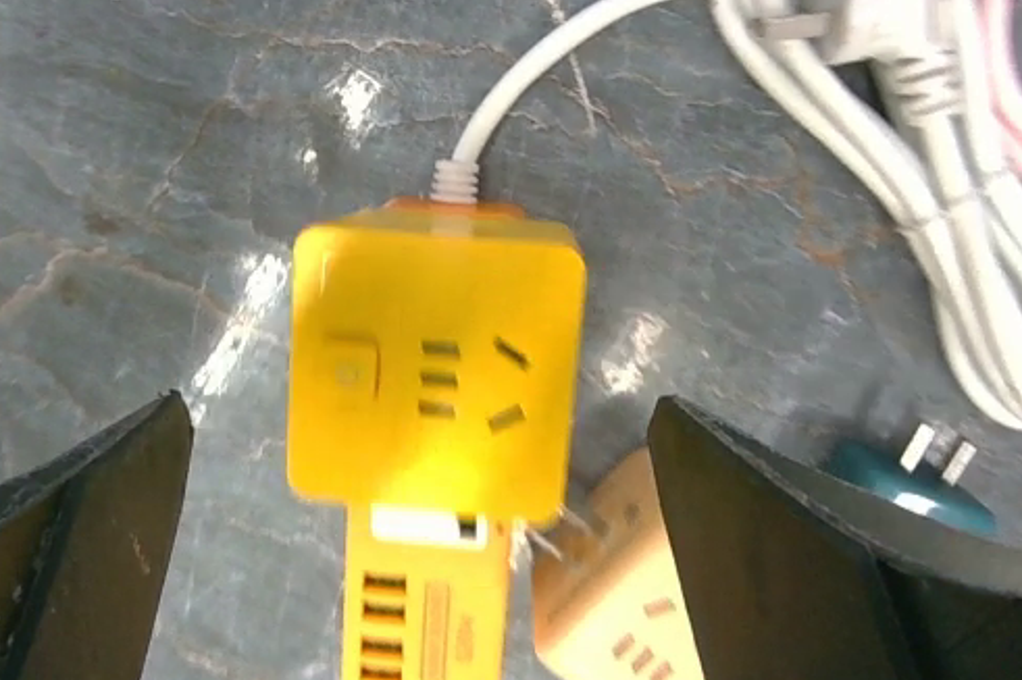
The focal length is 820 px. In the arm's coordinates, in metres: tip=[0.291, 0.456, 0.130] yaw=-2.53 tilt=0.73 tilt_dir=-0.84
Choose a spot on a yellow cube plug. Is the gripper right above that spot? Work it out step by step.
Yellow cube plug: pixel (436, 356)
Spot straight below the gripper: (430, 395)
Error right in the image ≈ 0.002 m
Error up in the image ≈ 0.008 m
Image right, in the arm's axes = (cos(yaw), sin(yaw)) = (cos(-2.53), sin(-2.53)) = (-0.819, -0.574)
Image up, in the arm's axes = (-sin(yaw), cos(yaw)) = (0.574, -0.819)
Move = error right × image right + error up × image up = 0.002 × (-0.819, -0.574) + 0.008 × (0.574, -0.819) = (0.003, -0.008) m
New position = tip + move = (0.291, 0.456) + (0.003, -0.008) = (0.294, 0.448) m
Distance to move = √(0.003² + (-0.008)²) = 0.009 m
Lined up (within 0.02 m)? 0.009 < 0.02, so yes
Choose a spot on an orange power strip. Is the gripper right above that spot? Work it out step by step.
Orange power strip: pixel (419, 647)
Spot straight below the gripper: (430, 395)
Error right in the image ≈ -0.011 m
Error up in the image ≈ -0.095 m
Image right, in the arm's axes = (cos(yaw), sin(yaw)) = (cos(-2.53), sin(-2.53)) = (-0.819, -0.574)
Image up, in the arm's axes = (-sin(yaw), cos(yaw)) = (0.574, -0.819)
Move = error right × image right + error up × image up = -0.011 × (-0.819, -0.574) + (-0.095) × (0.574, -0.819) = (-0.046, 0.084) m
New position = tip + move = (0.291, 0.456) + (-0.046, 0.084) = (0.245, 0.540) m
Distance to move = √((-0.046)² + 0.084²) = 0.096 m
Lined up (within 0.02 m)? 0.096 ≥ 0.02, so no
